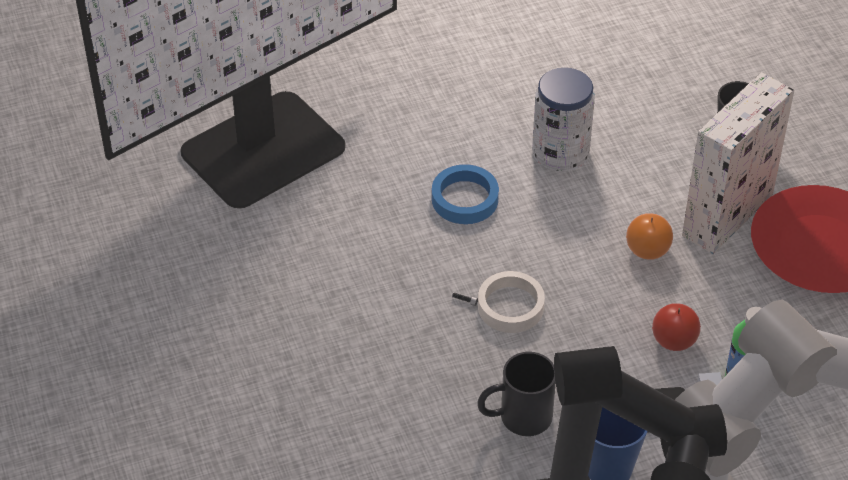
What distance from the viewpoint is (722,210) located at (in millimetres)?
2686

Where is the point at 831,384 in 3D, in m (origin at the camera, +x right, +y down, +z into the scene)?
(0.509, 0.180, 2.311)

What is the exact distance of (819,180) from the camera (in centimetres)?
285.4

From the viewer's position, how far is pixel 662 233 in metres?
2.707

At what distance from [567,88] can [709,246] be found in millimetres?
317

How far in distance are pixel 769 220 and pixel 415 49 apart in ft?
2.170

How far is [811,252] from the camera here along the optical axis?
2.752 metres

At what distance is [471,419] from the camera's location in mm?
2558

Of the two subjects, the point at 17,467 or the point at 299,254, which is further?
the point at 299,254

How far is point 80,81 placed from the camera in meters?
3.002

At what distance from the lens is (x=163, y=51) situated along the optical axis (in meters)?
2.610

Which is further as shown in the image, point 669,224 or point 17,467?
point 669,224

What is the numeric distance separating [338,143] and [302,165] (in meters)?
0.072

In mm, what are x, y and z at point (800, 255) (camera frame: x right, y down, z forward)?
(559, 23, 2749)

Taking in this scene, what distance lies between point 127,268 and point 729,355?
0.887 metres

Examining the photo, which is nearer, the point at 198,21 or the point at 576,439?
the point at 576,439

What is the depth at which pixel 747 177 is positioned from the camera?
269.9 centimetres

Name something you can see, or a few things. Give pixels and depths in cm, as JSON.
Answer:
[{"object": "box", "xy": [736, 162], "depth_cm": 262.9}]
